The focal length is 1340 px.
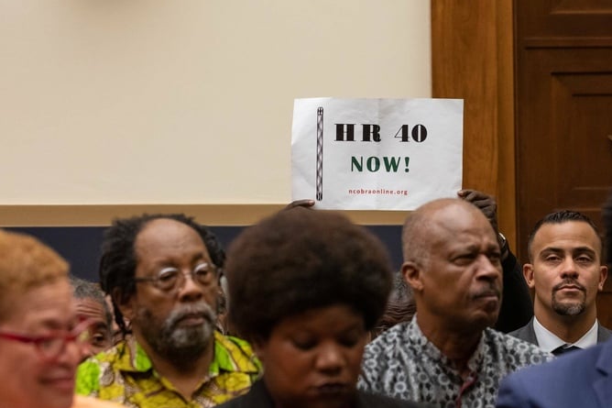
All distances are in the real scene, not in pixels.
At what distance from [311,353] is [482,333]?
3.70 feet

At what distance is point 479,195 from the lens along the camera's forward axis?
190 inches

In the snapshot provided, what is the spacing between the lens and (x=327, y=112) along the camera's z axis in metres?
5.00

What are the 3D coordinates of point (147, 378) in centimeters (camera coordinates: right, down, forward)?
(-47, 51, 398)

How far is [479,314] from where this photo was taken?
3.90 meters

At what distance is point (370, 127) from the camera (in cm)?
500

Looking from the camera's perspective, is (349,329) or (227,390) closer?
(349,329)

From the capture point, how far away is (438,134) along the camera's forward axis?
5018 millimetres

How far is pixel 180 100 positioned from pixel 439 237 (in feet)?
8.61

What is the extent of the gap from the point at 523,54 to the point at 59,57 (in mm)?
2252

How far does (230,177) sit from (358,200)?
5.00 feet

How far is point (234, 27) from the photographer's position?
6397mm

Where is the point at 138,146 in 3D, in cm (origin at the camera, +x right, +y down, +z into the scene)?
(-79, -27, 635)

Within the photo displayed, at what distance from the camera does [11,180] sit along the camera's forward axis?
6.32 metres

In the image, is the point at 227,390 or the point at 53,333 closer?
the point at 53,333

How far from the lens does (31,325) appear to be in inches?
106

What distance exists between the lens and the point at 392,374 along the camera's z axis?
153 inches

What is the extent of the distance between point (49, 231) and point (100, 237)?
0.24 metres

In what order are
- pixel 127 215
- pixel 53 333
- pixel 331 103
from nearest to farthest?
pixel 53 333 → pixel 331 103 → pixel 127 215

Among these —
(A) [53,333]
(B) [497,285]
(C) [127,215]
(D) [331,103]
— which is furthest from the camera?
(C) [127,215]

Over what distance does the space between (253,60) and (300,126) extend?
1482 mm

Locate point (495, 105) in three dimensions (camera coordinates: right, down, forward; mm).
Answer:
(901, -467, 6395)

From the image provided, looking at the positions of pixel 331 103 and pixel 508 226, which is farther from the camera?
pixel 508 226
